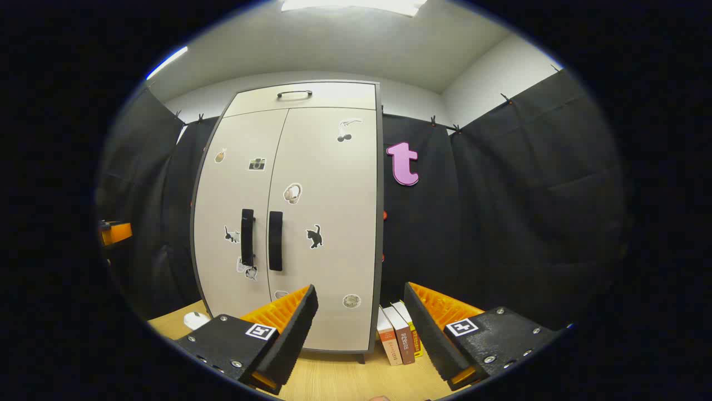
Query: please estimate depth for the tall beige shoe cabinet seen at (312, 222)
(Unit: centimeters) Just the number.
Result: 40.0
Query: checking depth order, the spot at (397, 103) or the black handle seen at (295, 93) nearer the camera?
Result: black handle seen at (295, 93)
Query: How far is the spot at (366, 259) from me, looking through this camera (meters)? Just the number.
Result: 0.396
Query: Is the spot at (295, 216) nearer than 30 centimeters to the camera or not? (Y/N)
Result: N
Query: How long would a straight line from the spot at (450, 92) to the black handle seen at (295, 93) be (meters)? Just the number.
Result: 2.218
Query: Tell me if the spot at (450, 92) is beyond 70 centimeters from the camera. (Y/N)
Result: Y
